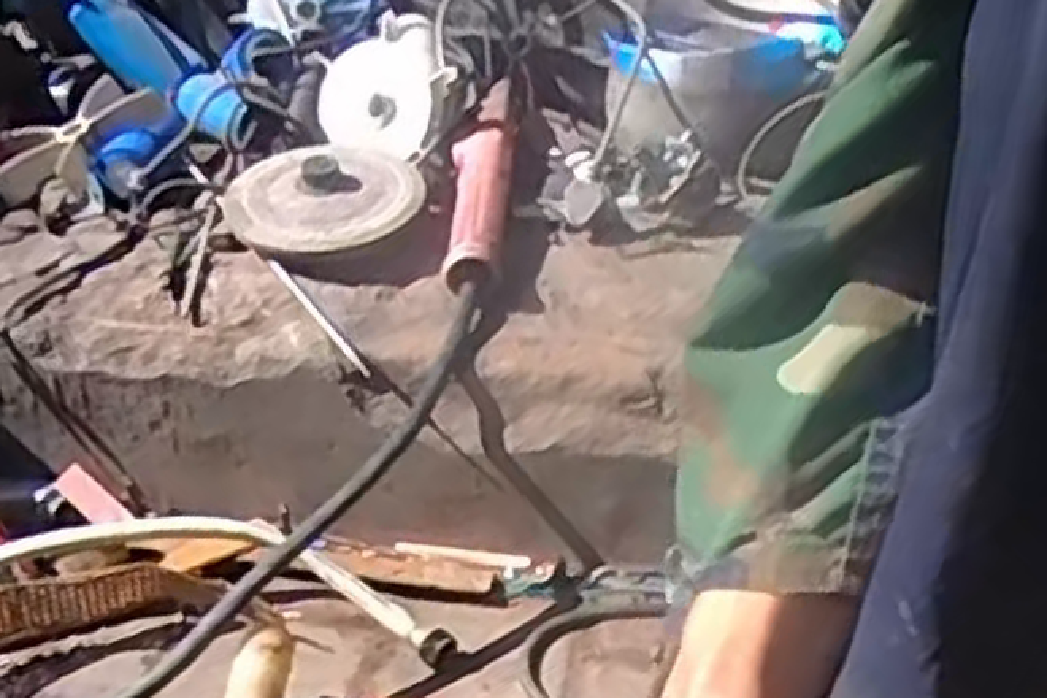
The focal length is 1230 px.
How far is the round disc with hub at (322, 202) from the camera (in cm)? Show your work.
Endpoints: (223, 219), (426, 184)
Actual size ≈ 15.1 cm
Size in the image = √((426 − 223)² + (219 − 184)²) = 206 px
Distance from the camera = focal length × actual size ÷ size in the image = 1230 × 15.1 ÷ 206 = 90.2 cm
